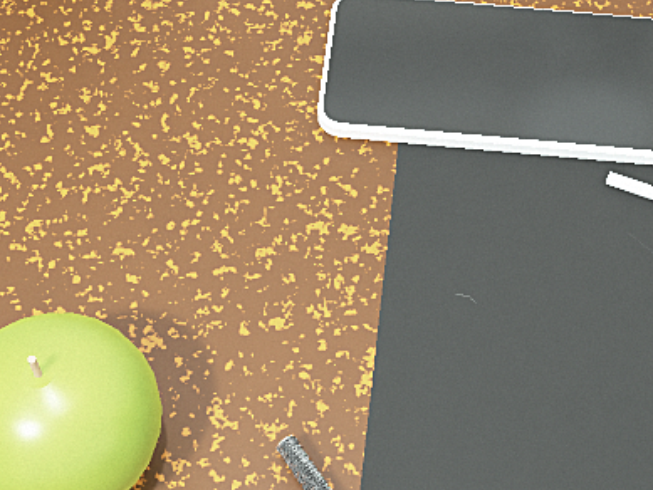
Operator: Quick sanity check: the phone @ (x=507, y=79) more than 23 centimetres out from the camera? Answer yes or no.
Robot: yes
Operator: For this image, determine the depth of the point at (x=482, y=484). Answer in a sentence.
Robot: Measured from the camera, the point at (x=482, y=484) is 44 centimetres away.
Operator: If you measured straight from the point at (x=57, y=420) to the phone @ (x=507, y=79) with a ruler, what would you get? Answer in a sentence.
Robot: The actual distance between the point at (x=57, y=420) and the phone @ (x=507, y=79) is close to 23 centimetres.
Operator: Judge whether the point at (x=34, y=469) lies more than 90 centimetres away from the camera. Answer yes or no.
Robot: no
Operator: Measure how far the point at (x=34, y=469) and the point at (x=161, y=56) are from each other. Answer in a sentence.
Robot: The real-world distance between the point at (x=34, y=469) and the point at (x=161, y=56) is approximately 21 centimetres.
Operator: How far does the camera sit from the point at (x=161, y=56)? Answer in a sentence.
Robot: The distance between the camera and the point at (x=161, y=56) comes out to 54 centimetres.
